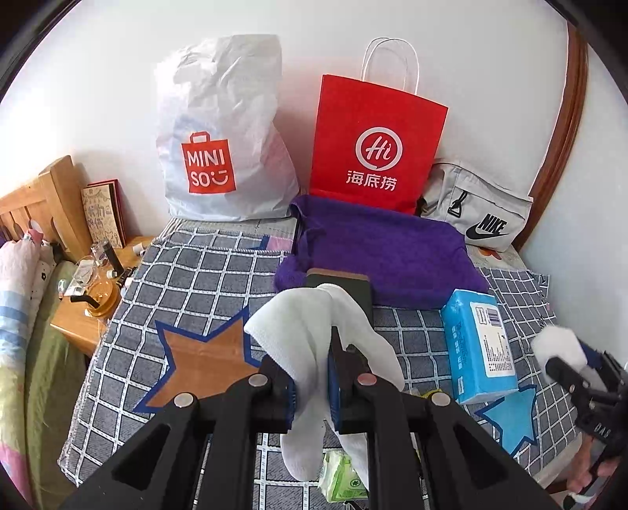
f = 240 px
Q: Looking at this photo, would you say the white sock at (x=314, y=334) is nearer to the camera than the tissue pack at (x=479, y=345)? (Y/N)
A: Y
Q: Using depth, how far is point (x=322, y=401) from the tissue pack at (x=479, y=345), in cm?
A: 25.2 cm
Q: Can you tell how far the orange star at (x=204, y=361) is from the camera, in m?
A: 0.249 m
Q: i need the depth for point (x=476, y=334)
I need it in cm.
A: 25.2 cm
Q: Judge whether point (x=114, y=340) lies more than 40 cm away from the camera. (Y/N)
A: N
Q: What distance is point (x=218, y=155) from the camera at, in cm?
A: 29.9 cm
